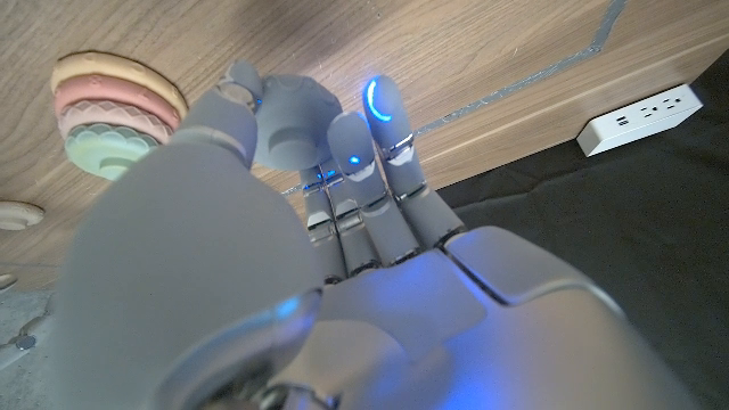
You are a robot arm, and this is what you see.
Could you check if point 631,82 is closer to the camera than 800 millimeters?
Answer: Yep.
Could you check if point 136,68 is closer to the camera than 100 millimeters?
Answer: Nope.
Could you check if point 180,100 is closer to the camera than 100 millimeters?
Answer: Nope.
